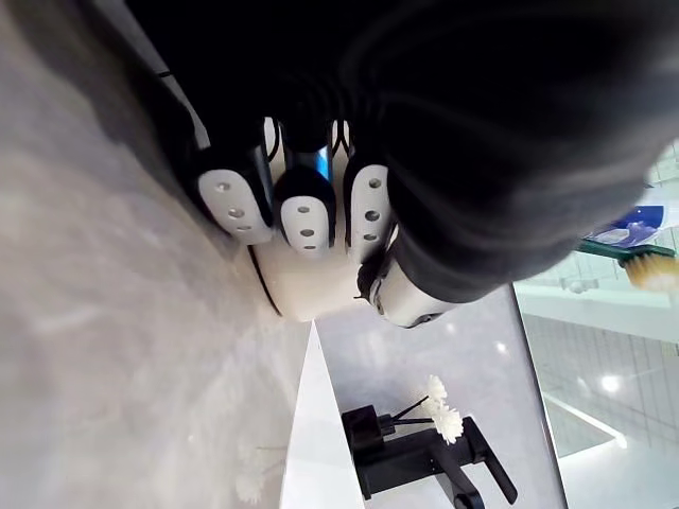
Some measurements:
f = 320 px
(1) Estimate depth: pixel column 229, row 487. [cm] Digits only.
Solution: 8.3
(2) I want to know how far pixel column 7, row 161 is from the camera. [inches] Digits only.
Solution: 1.6
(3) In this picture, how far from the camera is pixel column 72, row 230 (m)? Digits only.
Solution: 0.050
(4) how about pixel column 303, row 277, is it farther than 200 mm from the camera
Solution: nope
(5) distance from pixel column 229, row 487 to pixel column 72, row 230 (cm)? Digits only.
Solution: 7.3
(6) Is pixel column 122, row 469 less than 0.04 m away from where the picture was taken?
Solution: nope
